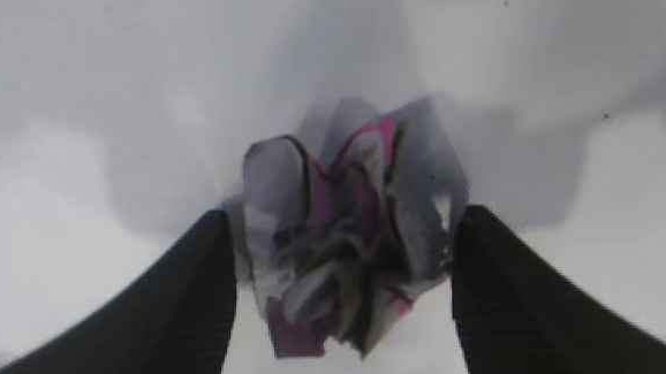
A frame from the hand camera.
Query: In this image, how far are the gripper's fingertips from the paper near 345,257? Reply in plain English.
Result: From the end effector fingertips to the paper near 345,257 it is 1 in.
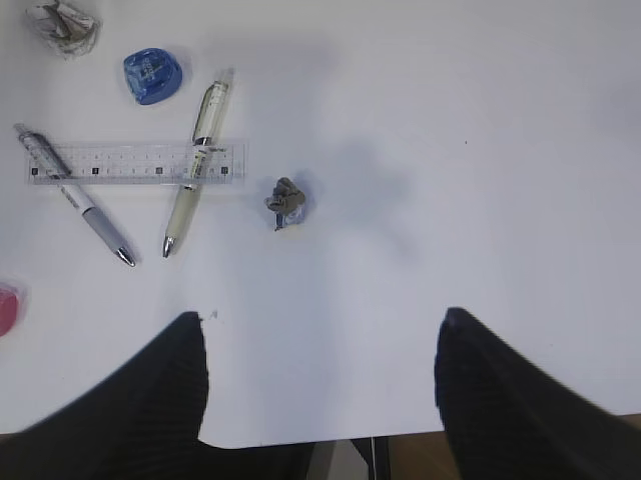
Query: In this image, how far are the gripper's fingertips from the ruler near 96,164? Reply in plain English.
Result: From the end effector fingertips to the ruler near 96,164 it is 13 in.
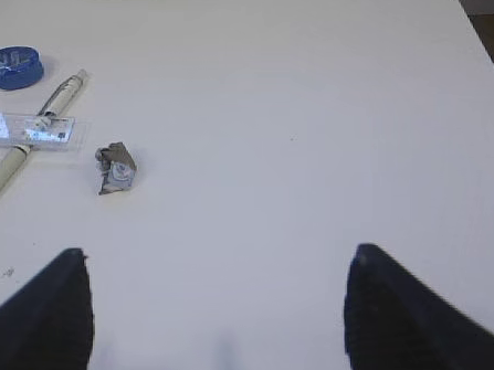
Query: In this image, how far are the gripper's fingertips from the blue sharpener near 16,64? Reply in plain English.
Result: From the end effector fingertips to the blue sharpener near 16,64 it is 15 in.
